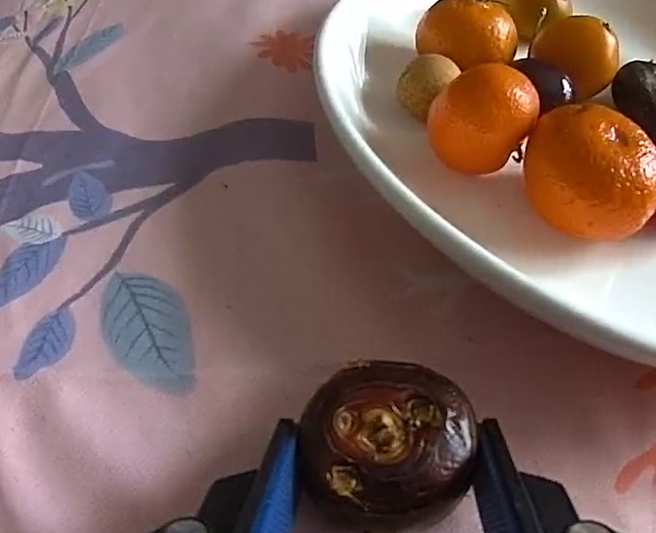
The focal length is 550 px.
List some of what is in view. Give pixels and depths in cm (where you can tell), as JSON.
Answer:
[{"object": "pink-clothed bench", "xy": [119, 440], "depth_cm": 12.9}, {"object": "dark brown water chestnut", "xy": [389, 447]}]

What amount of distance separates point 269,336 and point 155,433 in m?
0.041

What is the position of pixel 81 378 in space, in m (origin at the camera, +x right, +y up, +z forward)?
(-0.070, -0.030, 0.139)

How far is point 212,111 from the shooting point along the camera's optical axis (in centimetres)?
20.4

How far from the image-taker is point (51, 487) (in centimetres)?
11.9

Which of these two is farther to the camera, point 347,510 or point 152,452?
point 152,452

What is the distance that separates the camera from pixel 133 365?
5.60 inches

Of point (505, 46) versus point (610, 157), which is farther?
point (505, 46)

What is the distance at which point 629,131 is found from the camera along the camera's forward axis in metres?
0.140

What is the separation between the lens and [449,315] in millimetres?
150

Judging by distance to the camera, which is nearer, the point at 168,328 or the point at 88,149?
the point at 168,328

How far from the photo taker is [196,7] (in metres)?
0.258

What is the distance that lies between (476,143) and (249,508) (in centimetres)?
11.9

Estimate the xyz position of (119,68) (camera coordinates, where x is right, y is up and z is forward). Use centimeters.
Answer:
(-9.9, 9.2, 23.0)

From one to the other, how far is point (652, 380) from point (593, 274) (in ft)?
0.122

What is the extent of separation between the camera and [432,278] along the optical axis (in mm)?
158

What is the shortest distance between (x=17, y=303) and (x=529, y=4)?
0.786ft

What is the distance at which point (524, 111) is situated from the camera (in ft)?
0.497
